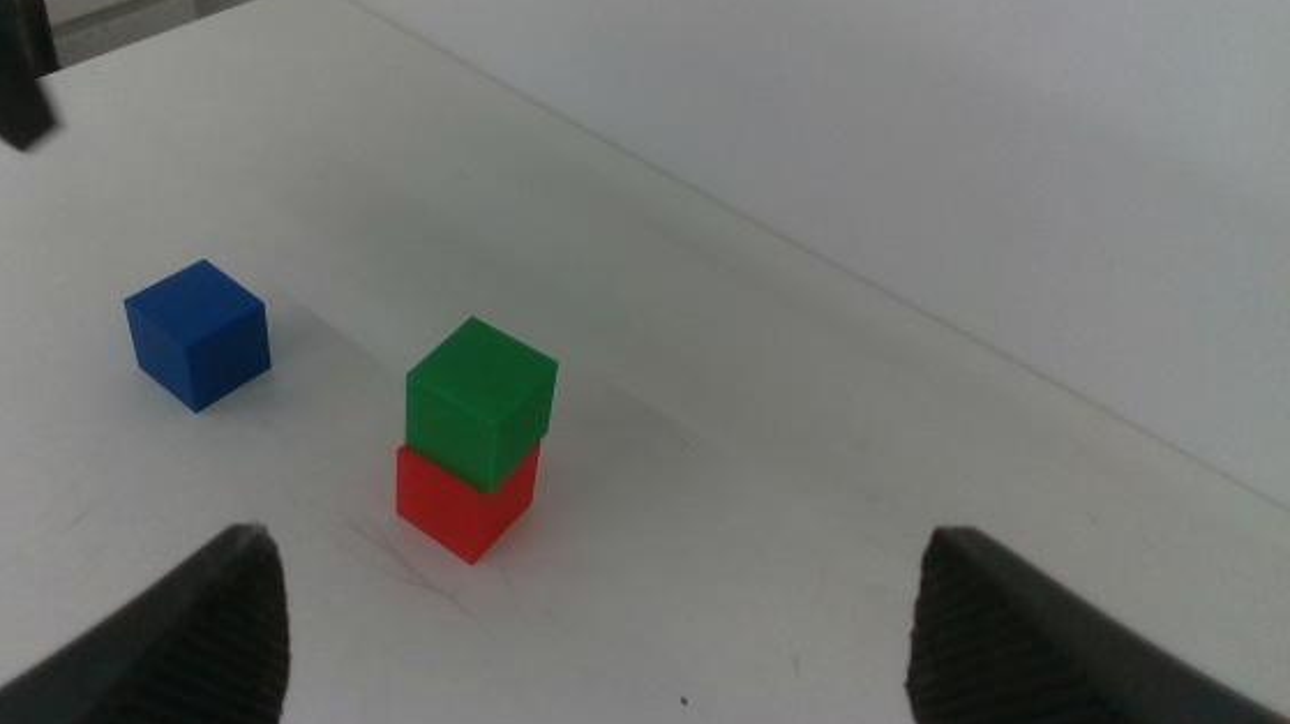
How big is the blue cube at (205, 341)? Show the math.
True size ≈ 6.8 cm
Edges: (167, 277), (233, 388)
Size in pixels = √((233 − 167)² + (388 − 277)²) = 129 px
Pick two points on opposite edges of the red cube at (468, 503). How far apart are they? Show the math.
True size ≈ 6.5 cm
Edges: (397, 505), (529, 503)
Size in pixels = √((529 − 397)² + (505 − 503)²) = 132 px
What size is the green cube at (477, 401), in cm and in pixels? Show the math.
True size ≈ 6.7 cm
Edges: (439, 465), (515, 339)
Size in pixels = √((515 − 439)² + (465 − 339)²) = 147 px
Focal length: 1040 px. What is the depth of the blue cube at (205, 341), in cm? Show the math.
Depth = focal length × true size / size in pixels = 1040 × 6.8 / 129 = 54.8 cm
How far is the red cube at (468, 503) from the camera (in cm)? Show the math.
Depth = focal length × true size / size in pixels = 1040 × 6.5 / 132 = 51.2 cm
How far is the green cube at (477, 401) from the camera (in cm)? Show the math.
Depth = focal length × true size / size in pixels = 1040 × 6.7 / 147 = 47.4 cm
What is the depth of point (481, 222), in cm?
70.6
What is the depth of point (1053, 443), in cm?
61.5
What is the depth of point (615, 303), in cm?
66.1
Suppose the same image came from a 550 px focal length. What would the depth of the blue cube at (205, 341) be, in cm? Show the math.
Depth = focal length × true size / size in pixels = 550 × 6.8 / 129 = 29.0 cm
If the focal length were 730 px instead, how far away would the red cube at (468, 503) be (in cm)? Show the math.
Depth = focal length × true size / size in pixels = 730 × 6.5 / 132 = 35.9 cm
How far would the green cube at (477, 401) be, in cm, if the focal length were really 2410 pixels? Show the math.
Depth = focal length × true size / size in pixels = 2410 × 6.7 / 147 = 109.8 cm
